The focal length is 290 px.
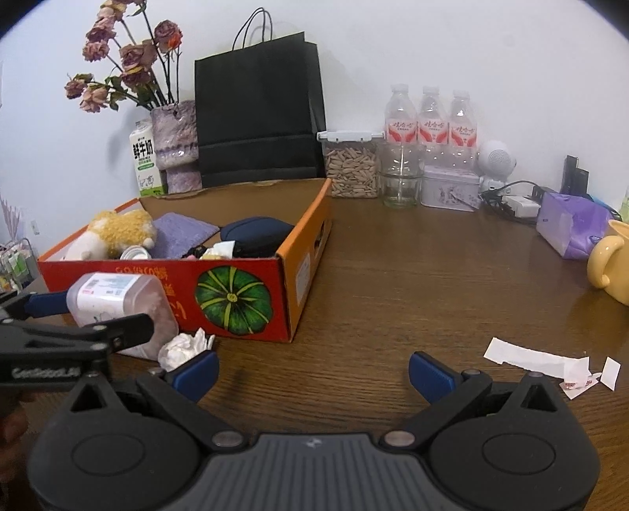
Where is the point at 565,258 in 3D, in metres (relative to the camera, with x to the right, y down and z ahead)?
(0.348, -0.035, 0.294)

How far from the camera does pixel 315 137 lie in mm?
484

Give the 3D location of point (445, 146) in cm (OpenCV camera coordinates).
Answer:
(25.0, -26.4, 47.9)

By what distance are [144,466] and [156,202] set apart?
478mm

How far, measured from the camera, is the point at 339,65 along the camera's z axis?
0.485 metres

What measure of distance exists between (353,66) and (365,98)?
79 mm

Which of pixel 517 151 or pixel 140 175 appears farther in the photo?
pixel 140 175

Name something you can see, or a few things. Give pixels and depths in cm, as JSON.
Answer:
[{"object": "crumpled tissue", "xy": [185, 347], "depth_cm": 18.7}, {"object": "purple cloth", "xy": [179, 235], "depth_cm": 37.8}]

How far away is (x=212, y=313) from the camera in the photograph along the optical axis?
0.681 ft

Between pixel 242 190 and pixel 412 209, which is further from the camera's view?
pixel 412 209

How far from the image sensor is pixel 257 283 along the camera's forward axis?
0.186 metres

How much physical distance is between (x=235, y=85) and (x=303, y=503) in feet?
2.022

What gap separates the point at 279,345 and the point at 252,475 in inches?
6.70

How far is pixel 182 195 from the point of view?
409 millimetres

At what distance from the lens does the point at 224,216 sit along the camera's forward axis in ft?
1.362

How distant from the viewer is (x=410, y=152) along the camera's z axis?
471 millimetres

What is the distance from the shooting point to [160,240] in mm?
351

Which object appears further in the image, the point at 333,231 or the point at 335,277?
the point at 333,231
